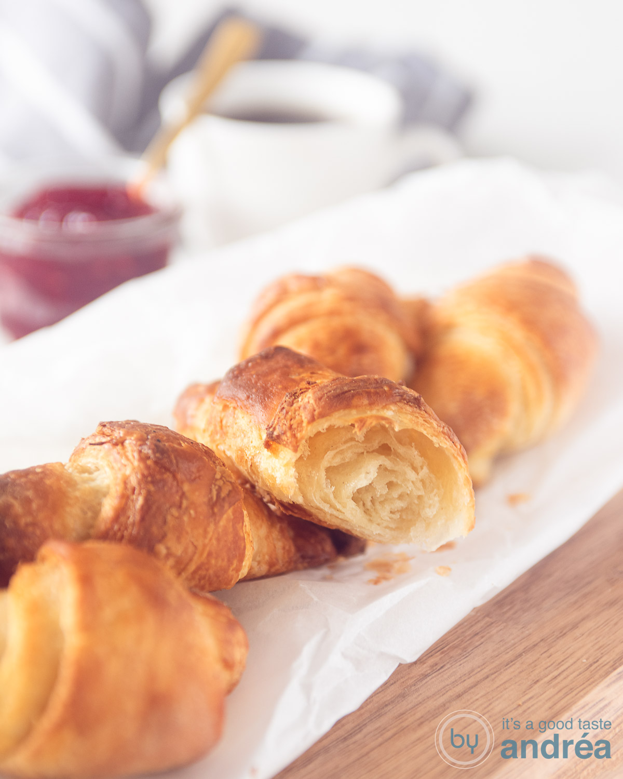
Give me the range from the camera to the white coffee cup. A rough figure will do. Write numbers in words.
four hundred ninety-eight millimetres
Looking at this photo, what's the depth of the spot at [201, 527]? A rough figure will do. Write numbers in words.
two hundred seventy-eight millimetres
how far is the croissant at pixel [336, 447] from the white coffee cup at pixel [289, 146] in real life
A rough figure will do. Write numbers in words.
two hundred thirty-one millimetres
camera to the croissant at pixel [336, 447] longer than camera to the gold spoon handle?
no
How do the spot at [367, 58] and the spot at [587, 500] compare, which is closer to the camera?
the spot at [587, 500]
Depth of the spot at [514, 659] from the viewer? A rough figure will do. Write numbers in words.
three hundred three millimetres
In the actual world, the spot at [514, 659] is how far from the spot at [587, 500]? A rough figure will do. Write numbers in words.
sixty-five millimetres
